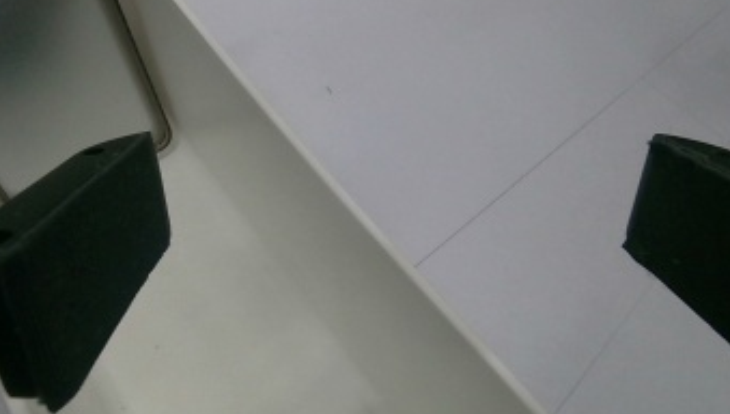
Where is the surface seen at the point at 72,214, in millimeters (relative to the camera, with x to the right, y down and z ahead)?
(-40, 1, 64)

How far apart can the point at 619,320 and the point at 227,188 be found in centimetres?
21.5

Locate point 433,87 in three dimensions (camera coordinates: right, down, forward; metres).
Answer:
(0.046, -0.081, 0.312)

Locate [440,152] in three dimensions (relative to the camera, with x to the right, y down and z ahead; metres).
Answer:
(0.046, -0.034, 0.284)

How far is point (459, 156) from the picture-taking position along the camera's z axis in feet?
0.936

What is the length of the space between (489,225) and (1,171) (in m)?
0.238

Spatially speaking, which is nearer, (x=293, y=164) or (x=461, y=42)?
(x=293, y=164)

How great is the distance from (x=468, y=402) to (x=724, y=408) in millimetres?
178

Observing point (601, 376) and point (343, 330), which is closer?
point (343, 330)

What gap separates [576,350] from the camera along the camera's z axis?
0.234m

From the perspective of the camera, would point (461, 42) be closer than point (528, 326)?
No

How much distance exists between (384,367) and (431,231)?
0.294 feet

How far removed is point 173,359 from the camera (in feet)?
0.646

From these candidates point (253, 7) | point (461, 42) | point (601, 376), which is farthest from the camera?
point (461, 42)

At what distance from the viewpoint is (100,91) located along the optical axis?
218 mm

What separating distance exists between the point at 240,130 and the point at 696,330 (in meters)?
0.259

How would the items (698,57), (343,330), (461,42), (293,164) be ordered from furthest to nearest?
(698,57), (461,42), (343,330), (293,164)

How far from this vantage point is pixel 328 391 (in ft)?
0.661

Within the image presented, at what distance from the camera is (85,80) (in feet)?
0.692

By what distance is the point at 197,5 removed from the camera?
1.022ft

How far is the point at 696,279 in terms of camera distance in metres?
0.077

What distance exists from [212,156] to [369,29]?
0.547 feet

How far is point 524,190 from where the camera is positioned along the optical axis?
281 millimetres
